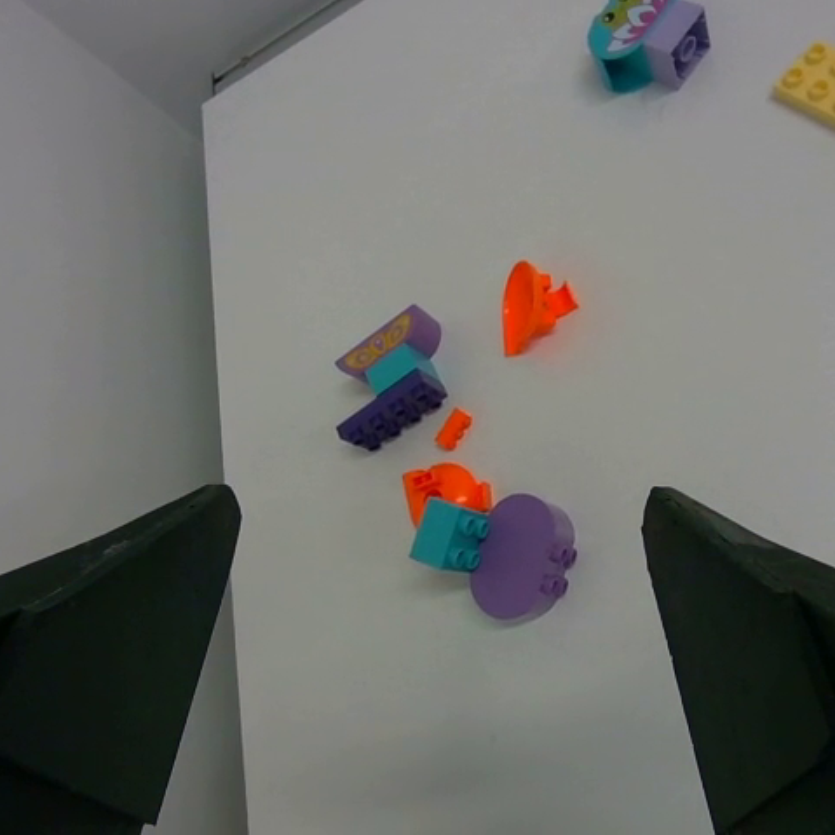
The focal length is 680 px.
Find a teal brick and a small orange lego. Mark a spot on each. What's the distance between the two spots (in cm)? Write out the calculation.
Teal brick: at (452, 530), depth ≈ 32.6 cm
Small orange lego: at (534, 307), depth ≈ 38.8 cm
Offset in the image plane ≈ 12.6 cm
Depth offset = 38.8 - 32.6 = 6.2 cm
Total distance = √(offset in the image plane² + depth offset²) = √(12.6² + 6.2²) = 14.0 cm
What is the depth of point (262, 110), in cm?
57.9
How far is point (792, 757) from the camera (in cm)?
8.3
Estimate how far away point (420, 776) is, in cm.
37.2
